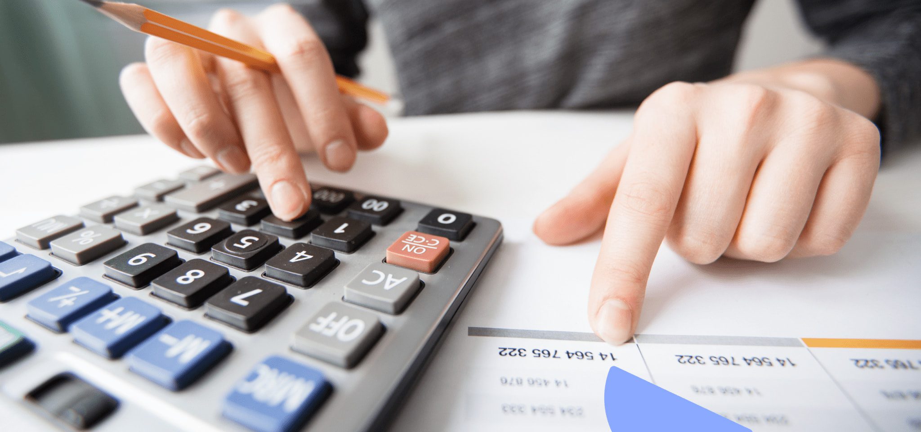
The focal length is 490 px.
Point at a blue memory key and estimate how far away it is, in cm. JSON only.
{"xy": [178, 354], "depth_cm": 7.4}
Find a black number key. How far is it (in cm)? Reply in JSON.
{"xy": [248, 303], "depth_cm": 8.3}
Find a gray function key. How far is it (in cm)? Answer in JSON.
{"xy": [211, 191], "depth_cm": 12.8}
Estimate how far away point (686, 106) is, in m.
0.111
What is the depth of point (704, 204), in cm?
10.3
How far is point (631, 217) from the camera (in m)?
0.101
